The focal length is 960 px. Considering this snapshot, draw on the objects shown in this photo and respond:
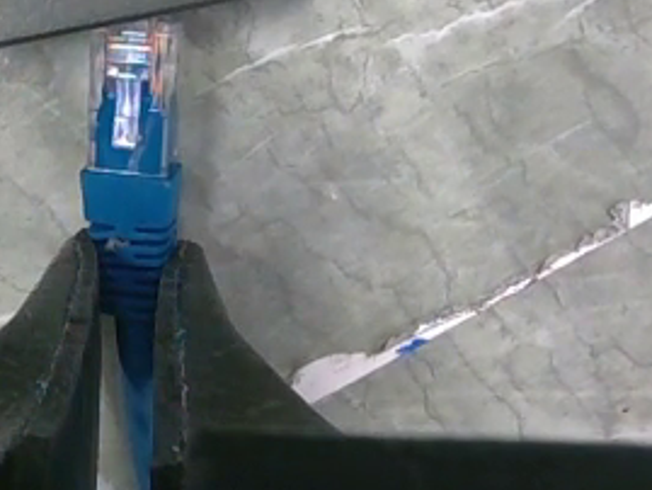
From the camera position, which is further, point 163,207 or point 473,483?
point 163,207

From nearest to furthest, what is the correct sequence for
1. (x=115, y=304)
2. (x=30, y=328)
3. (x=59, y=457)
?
1. (x=59, y=457)
2. (x=30, y=328)
3. (x=115, y=304)

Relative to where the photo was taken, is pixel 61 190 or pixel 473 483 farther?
pixel 61 190

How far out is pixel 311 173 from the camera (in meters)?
0.150

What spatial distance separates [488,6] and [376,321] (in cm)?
5.2

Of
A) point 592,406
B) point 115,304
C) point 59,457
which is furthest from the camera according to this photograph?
point 592,406

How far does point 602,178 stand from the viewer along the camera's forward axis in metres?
0.156

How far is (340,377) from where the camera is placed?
160 millimetres

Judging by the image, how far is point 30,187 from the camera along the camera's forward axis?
0.145 m

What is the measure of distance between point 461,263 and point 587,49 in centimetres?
3.8

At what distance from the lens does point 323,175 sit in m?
0.151

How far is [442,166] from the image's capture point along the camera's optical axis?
0.153 meters

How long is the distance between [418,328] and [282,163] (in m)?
0.035

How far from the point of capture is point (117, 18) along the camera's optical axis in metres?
0.139

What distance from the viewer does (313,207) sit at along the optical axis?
0.152 meters

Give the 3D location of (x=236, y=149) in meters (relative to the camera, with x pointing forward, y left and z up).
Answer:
(0.148, 0.014, 0.015)

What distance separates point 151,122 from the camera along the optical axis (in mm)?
131

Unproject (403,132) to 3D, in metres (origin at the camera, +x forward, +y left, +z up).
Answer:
(0.150, -0.012, 0.018)

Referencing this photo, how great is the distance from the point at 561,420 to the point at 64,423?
10.6 centimetres

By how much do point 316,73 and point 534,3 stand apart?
34 millimetres

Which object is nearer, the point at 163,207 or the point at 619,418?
the point at 163,207

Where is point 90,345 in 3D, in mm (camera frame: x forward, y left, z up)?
(98, 24, -10)
